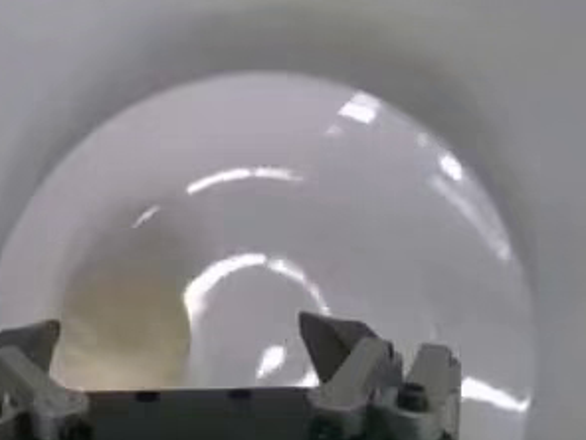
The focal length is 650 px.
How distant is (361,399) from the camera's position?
16.5cm

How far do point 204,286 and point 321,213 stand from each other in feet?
0.271

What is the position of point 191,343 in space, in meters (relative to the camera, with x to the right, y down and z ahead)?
(-0.061, 0.073, 0.387)

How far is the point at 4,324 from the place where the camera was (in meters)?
0.345

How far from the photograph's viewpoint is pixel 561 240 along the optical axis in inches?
17.59

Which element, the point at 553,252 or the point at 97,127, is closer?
the point at 97,127

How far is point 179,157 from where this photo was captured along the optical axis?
37.2 centimetres

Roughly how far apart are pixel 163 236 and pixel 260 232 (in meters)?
0.058

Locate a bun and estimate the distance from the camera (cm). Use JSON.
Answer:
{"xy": [125, 328], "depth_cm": 35.7}

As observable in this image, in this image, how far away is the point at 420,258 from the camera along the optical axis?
416 millimetres

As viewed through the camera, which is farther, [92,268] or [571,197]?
[571,197]

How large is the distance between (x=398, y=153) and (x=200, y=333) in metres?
0.157

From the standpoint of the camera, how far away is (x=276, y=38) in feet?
1.303

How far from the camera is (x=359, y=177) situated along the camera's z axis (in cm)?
39.9

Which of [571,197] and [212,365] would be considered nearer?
[212,365]

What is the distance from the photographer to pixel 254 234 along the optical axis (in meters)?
0.394

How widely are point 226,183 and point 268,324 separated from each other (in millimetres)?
89

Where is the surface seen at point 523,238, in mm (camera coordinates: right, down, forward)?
(140, 11, 441)
